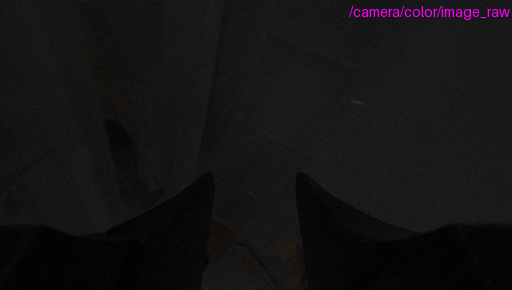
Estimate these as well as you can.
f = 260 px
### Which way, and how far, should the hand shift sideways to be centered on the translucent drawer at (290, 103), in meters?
Right 0.028 meters

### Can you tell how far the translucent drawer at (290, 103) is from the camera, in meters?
Around 0.202 meters

